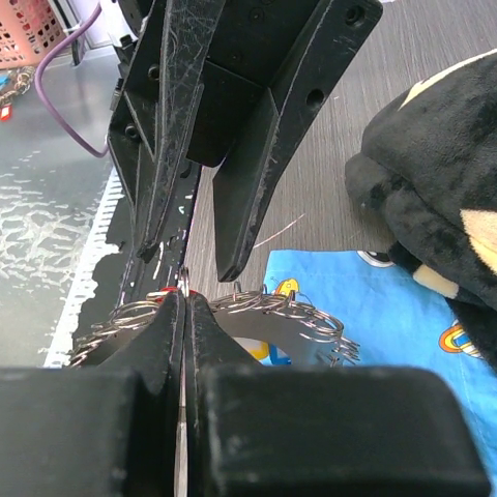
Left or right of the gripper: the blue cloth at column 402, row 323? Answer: Right
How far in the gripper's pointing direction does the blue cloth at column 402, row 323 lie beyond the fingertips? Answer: 91 millimetres
